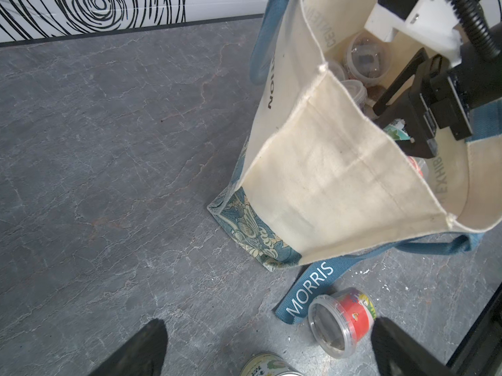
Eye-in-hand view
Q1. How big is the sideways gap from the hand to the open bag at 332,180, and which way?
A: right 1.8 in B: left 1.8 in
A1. A

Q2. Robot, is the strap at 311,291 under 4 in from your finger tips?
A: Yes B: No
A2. B

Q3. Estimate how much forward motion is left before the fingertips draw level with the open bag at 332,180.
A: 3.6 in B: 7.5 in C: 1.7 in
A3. A

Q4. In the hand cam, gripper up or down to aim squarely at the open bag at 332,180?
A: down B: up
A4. B

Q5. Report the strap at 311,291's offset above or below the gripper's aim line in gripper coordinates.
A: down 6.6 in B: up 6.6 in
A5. A

